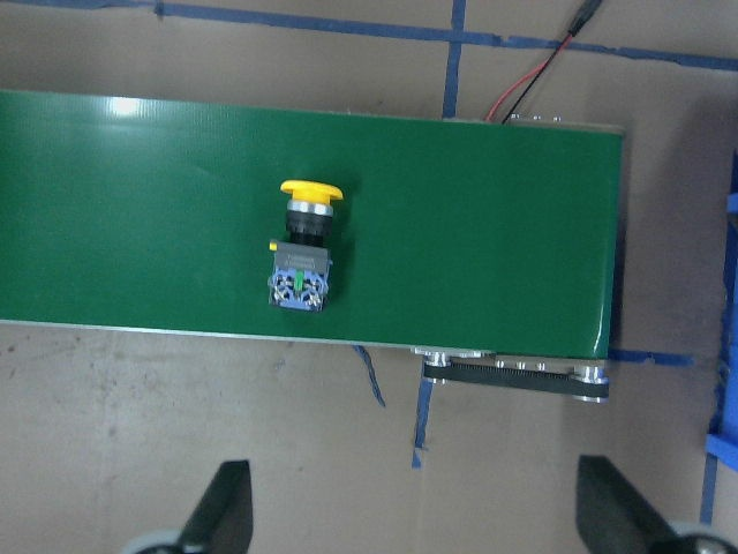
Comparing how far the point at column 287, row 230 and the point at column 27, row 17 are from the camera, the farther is the point at column 27, row 17.
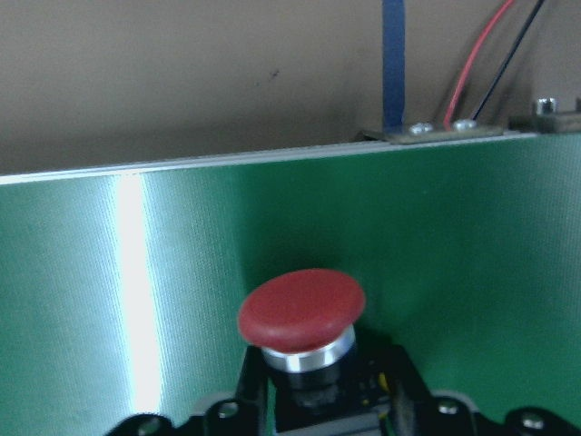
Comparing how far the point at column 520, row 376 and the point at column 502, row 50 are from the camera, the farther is the point at column 502, row 50.
